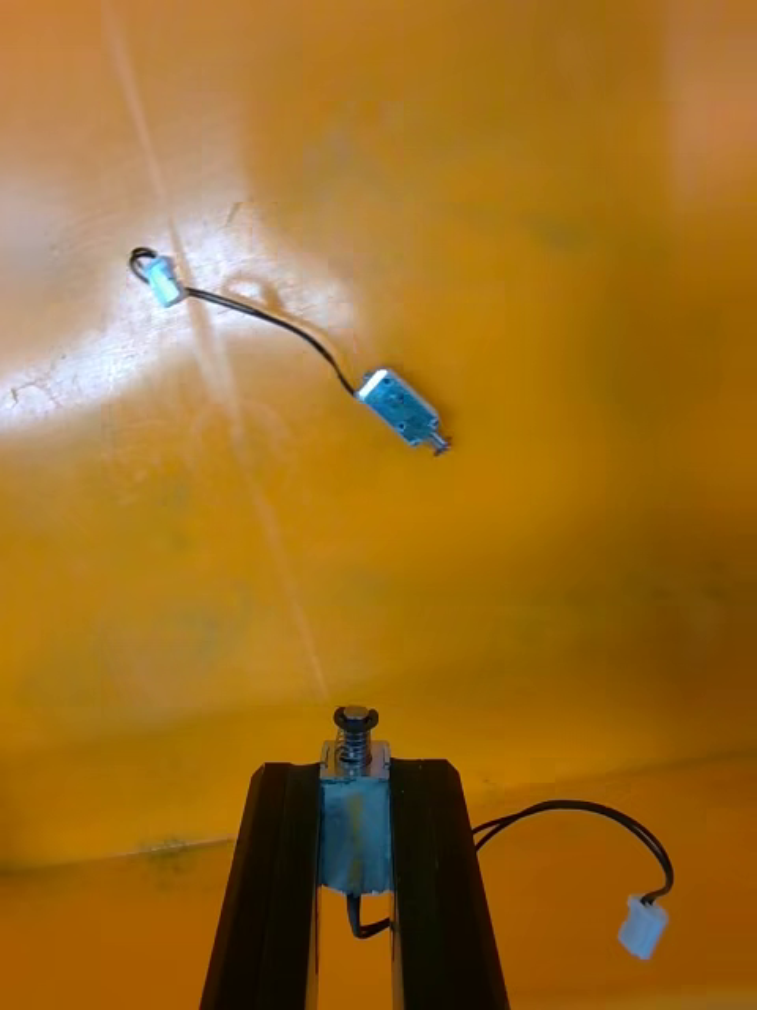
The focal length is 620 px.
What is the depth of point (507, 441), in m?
0.170
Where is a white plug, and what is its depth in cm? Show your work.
Position in the image: (642, 927)
Opposite edges: (631, 953), (650, 904)
Apparent size = sqrt((650 - 631)**2 + (953 - 904)**2) = 53 px
Real size ~ 1.3 cm
Depth = focal length * real size / apparent size = 620 * 1.3 / 53 = 15.2 cm
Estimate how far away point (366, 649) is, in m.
0.193
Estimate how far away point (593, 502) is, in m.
0.174
